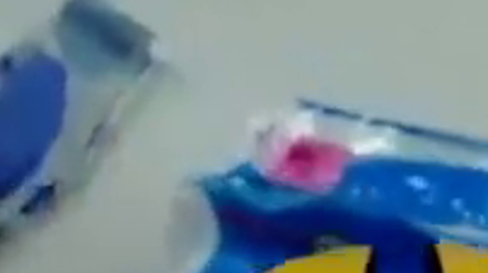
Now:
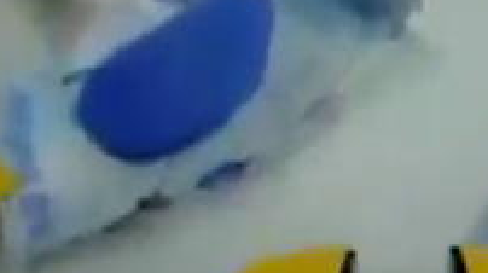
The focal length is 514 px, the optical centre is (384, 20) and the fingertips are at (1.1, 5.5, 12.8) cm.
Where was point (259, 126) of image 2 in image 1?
[59, 158]
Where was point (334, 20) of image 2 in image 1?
[103, 65]
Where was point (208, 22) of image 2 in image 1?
[21, 89]
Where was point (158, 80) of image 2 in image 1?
out of view
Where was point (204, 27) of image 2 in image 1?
[18, 94]
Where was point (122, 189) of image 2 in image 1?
out of view
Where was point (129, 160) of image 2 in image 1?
out of view
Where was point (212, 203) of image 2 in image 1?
[36, 227]
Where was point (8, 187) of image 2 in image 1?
out of view
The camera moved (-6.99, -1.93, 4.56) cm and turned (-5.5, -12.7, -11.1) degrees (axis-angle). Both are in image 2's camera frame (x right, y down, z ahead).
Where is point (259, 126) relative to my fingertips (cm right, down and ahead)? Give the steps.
Same point in image 1: (59, 158)
Lens distortion: too large to triangulate
Depth ~ 19.4 cm
Right of the camera ~ -4.9 cm
Down from the camera ~ 4.2 cm
From the fingertips = (right, down, depth) - fingertips = (-4.9, 4.2, 19.4) - (1.1, 5.5, 12.8) = (-6.0, -1.3, 6.6) cm
Is that point where the fingertips would close? no
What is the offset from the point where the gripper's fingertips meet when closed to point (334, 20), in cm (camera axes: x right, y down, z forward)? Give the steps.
Same point in image 1: (103, 65)
Lens distortion: too large to triangulate
Depth ~ 21.9 cm
Right of the camera = (x - centre x) * depth / focal length = (334 - 384) * 21.9 / 514 = -2.1 cm
Down from the camera = (y - centre y) * depth / focal length = (20 - 20) * 21.9 / 514 = 0.0 cm
From the fingertips = (right, down, depth) - fingertips = (-2.1, 0.0, 21.9) - (1.1, 5.5, 12.8) = (-3.2, -5.5, 9.1) cm
Is that point where the fingertips would close? no
